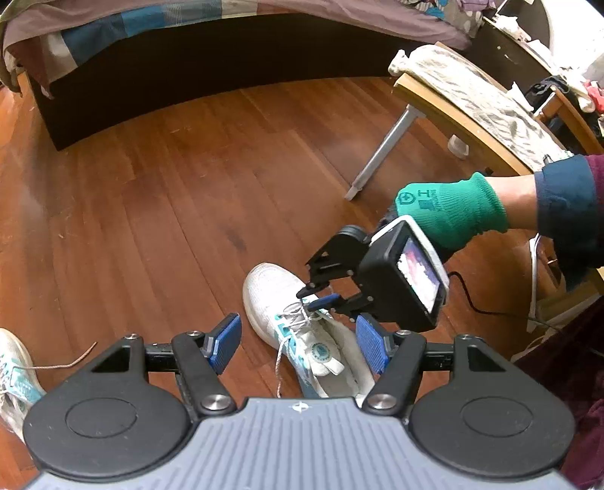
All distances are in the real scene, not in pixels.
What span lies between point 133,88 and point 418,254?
0.695 m

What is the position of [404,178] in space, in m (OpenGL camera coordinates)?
(0.272, 0.190, -0.676)

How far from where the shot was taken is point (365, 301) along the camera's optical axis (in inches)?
12.23

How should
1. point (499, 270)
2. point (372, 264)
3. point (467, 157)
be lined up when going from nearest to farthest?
point (372, 264) < point (499, 270) < point (467, 157)

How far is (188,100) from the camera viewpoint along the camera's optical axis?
64.5cm

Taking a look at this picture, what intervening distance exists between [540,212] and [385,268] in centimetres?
18.0

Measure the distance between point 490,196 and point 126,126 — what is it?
75.4 centimetres

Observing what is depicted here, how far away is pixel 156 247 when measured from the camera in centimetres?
44.9

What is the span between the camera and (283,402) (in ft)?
0.183

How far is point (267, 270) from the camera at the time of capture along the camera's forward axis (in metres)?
0.421

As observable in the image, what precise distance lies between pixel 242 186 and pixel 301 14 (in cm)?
52.8

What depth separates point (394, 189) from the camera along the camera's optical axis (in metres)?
0.647

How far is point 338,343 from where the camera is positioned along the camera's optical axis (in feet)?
1.262

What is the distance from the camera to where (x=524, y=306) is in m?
0.583

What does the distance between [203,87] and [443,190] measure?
2.206 feet

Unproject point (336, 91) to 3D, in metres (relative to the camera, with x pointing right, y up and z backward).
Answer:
(0.122, 0.523, -0.811)

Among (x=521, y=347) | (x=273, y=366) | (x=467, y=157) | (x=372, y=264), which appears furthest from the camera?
(x=467, y=157)

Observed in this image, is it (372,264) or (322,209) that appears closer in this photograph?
(372,264)

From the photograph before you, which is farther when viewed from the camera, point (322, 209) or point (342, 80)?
point (342, 80)

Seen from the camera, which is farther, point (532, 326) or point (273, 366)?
point (532, 326)

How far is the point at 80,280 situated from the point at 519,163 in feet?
2.338

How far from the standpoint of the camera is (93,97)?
0.451m

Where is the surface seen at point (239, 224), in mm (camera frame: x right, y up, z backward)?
(-109, 49, -507)
